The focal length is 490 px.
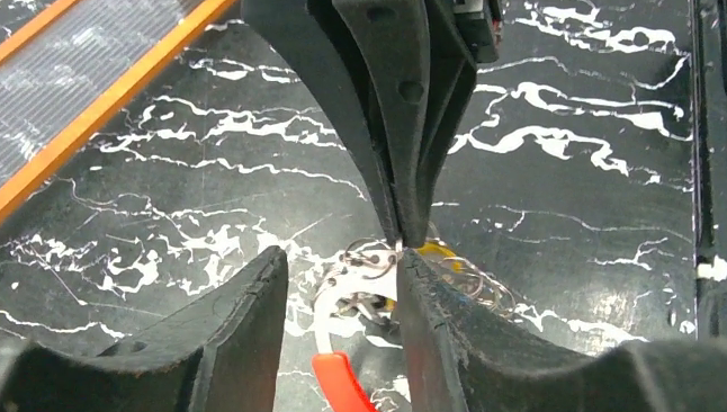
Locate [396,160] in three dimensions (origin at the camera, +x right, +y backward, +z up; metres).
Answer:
(0.012, -0.173, 0.016)

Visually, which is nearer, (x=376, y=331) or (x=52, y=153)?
(x=376, y=331)

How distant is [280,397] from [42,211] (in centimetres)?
24.7

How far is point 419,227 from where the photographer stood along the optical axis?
197 mm

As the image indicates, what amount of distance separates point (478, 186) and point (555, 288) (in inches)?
3.08

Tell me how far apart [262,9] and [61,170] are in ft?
1.098

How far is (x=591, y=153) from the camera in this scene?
31.1 cm

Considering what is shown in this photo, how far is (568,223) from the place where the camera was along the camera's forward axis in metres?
0.289

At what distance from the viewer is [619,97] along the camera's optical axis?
1.084ft

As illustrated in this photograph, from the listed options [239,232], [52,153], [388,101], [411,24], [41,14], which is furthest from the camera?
[41,14]

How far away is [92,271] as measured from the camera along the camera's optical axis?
326 mm

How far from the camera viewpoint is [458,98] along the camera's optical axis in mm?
200

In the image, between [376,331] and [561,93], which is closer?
[376,331]

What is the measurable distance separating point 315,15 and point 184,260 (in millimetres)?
233

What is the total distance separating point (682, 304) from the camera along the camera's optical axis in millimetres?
256

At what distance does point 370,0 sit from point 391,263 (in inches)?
4.55

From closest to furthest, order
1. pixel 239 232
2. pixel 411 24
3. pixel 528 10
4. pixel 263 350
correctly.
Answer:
pixel 263 350 < pixel 411 24 < pixel 239 232 < pixel 528 10

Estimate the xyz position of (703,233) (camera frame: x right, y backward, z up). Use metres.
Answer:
(0.190, -0.276, -0.015)

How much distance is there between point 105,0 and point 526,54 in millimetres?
423

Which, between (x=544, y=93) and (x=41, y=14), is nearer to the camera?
(x=544, y=93)

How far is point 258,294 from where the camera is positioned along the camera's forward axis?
101mm

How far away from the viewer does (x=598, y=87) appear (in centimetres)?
33.8

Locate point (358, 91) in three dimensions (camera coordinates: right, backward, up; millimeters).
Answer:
(-2, -157, 37)
